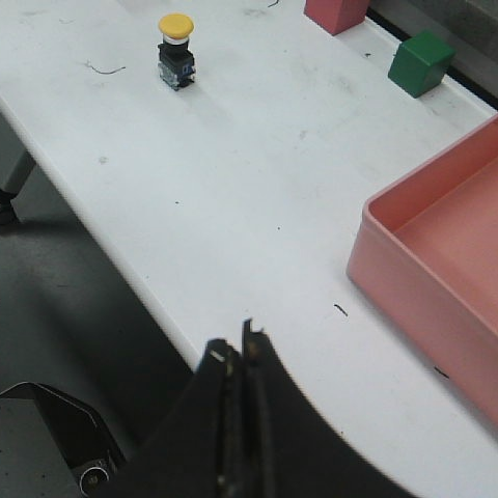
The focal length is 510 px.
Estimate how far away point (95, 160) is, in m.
0.535
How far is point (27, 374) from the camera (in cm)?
112.9
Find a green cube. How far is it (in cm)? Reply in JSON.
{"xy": [423, 57], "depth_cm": 58.5}
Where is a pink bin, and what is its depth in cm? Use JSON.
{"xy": [458, 254], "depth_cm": 49.6}
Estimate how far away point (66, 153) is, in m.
0.537
